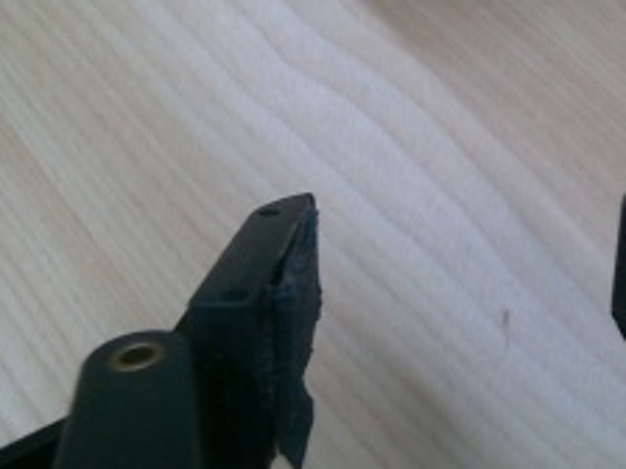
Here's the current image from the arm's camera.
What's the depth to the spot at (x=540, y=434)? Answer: 14.6 centimetres
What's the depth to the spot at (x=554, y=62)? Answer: 18.3 centimetres
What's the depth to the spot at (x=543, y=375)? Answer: 15.0 centimetres
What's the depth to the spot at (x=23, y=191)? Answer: 16.3 centimetres
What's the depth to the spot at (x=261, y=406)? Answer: 7.4 centimetres
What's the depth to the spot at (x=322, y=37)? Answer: 18.2 centimetres
